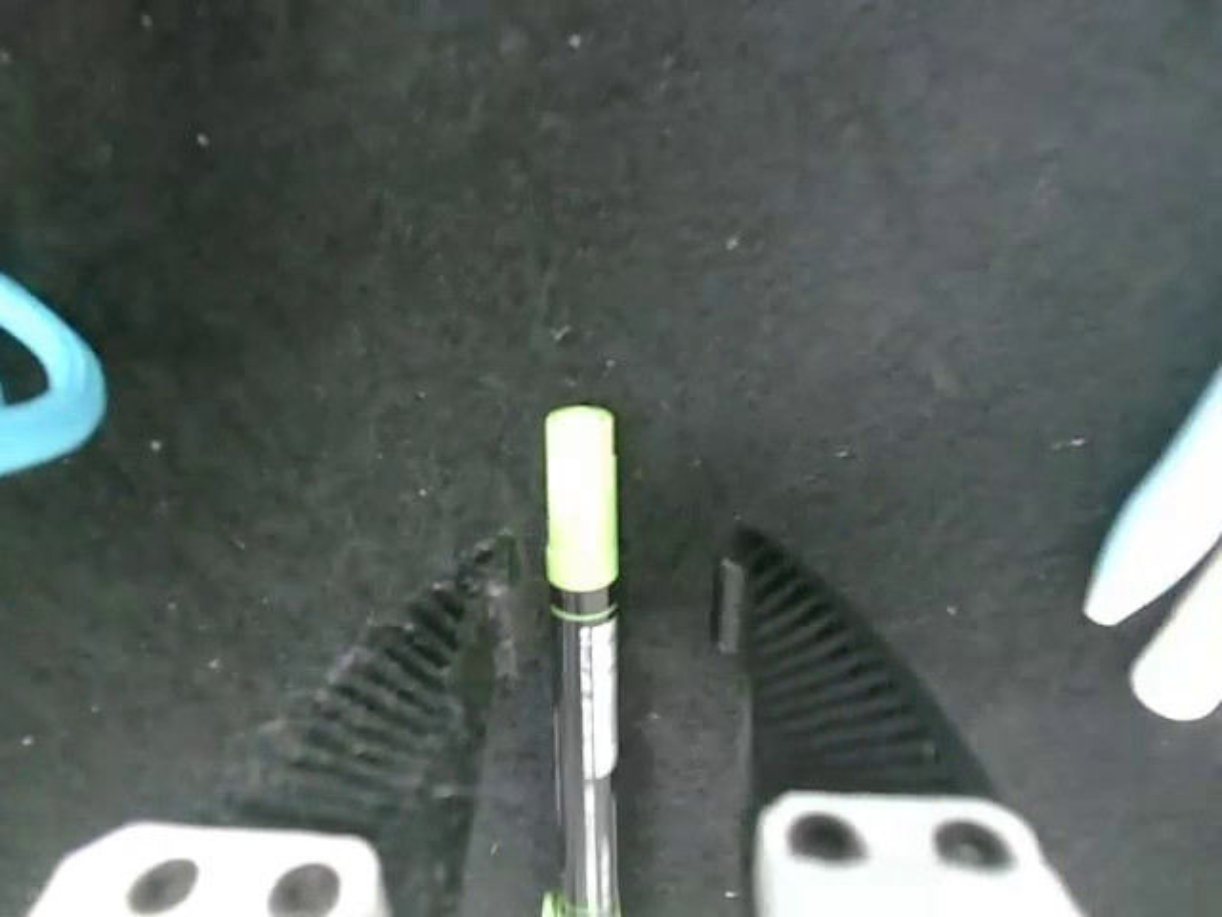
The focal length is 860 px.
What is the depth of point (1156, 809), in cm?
15.6
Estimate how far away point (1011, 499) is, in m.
0.129
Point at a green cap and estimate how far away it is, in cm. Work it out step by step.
Position in the image: (581, 486)
Endpoints: (581, 405), (581, 591)
Span in pixels = 591 - 405 = 186 px
True span ≈ 2.7 cm
Depth = focal length · true span / span in pixels = 860 · 2.7 / 186 = 12.5 cm
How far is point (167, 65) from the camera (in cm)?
10.5
